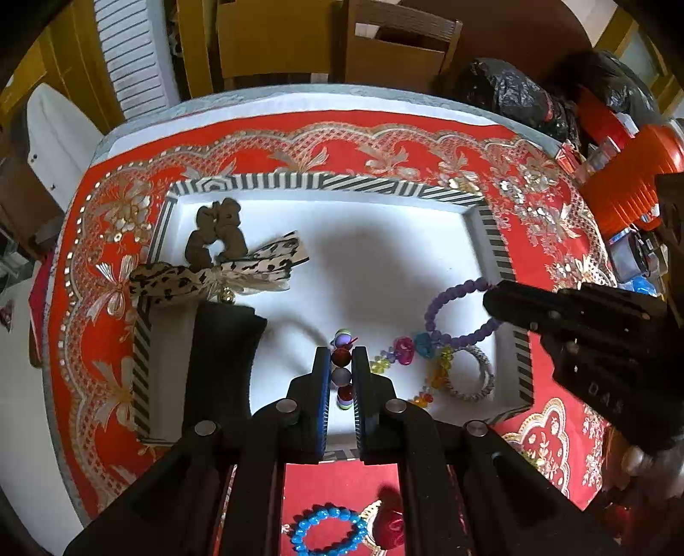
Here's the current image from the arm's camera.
<question>For this photo, is the black pouch at column 225, row 342 or pixel column 391, row 64 closer to the camera?</question>
<answer>The black pouch at column 225, row 342</answer>
<question>which of the leopard-print bow at column 222, row 273 and pixel column 280, row 426 does the camera see from farther away</question>
<answer>The leopard-print bow at column 222, row 273</answer>
<question>Is distance camera to the brown scrunchie at column 215, row 233 smaller than 30 cm?</question>
<answer>Yes</answer>
<question>Under 11 cm from the camera, pixel column 260, row 365?</question>
<answer>No</answer>
